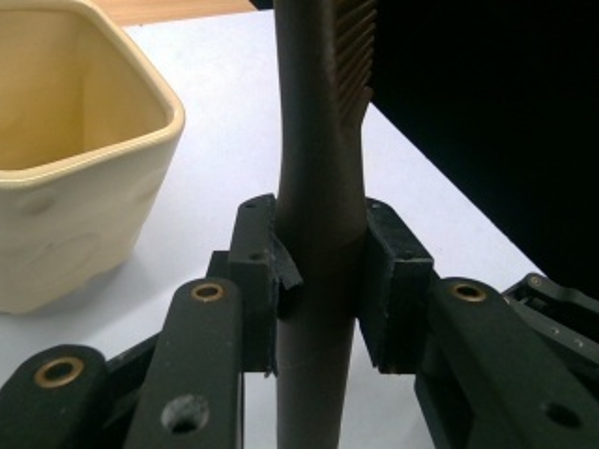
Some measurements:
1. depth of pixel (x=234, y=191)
~29.2 cm.
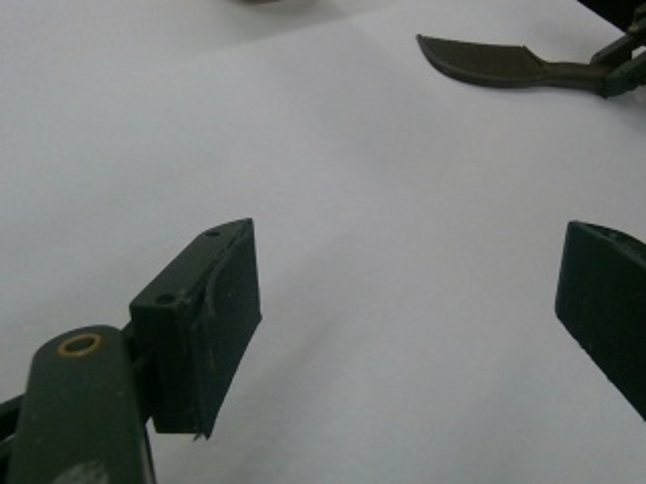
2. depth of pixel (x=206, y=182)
~19.1 cm.
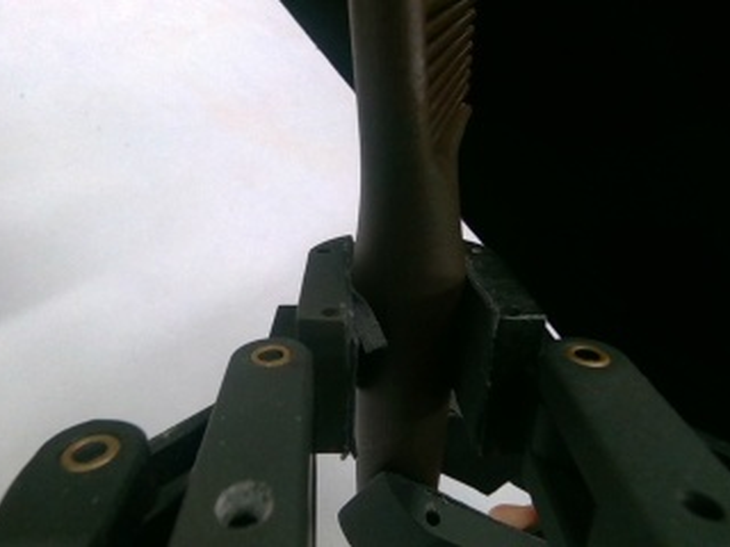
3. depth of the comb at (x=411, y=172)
~8.0 cm.
